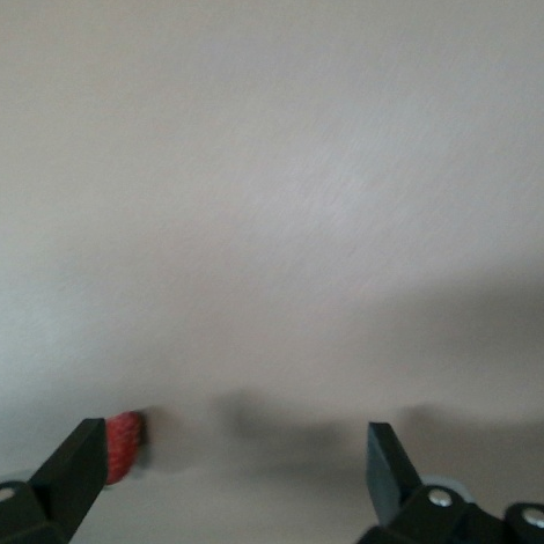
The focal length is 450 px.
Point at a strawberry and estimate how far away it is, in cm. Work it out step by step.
Position in the image: (124, 428)
Opposite edges: (124, 412), (126, 475)
Span in the image = sqrt((126 - 124)^2 + (475 - 412)^2) = 63 px
Actual span: about 3.0 cm
Depth = focal length * actual span / span in the image = 450 * 3.0 / 63 = 21.4 cm
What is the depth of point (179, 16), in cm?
20.2
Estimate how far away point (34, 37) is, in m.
0.24
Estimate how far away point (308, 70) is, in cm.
17.9
